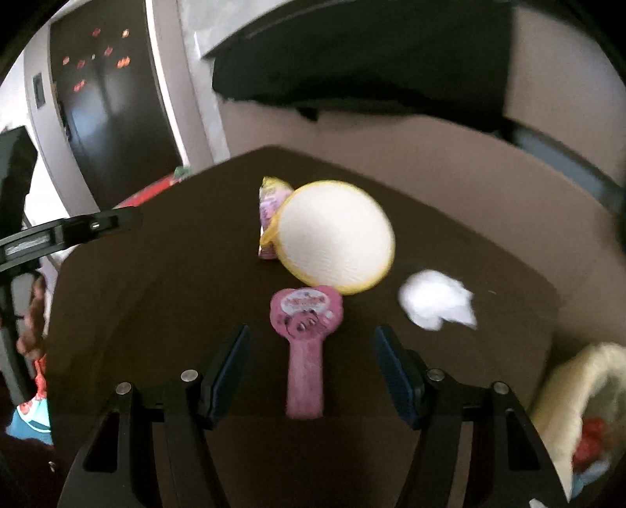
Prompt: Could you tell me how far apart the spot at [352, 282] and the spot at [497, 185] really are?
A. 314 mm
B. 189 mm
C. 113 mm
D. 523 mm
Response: B

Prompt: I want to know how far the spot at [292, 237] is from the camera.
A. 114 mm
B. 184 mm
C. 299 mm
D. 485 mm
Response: B

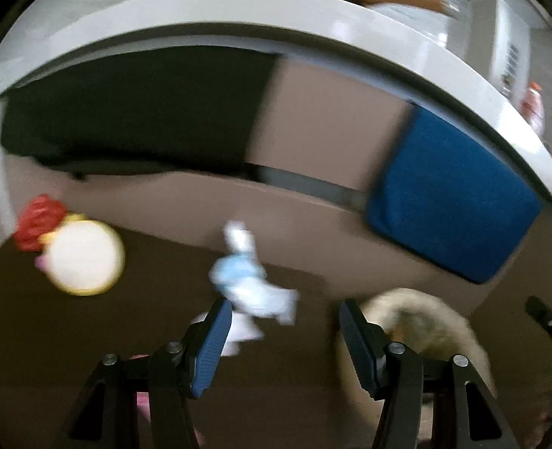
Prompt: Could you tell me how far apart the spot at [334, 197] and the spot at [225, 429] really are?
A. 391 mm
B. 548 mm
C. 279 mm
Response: C

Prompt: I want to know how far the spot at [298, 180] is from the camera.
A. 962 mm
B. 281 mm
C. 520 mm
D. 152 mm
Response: B

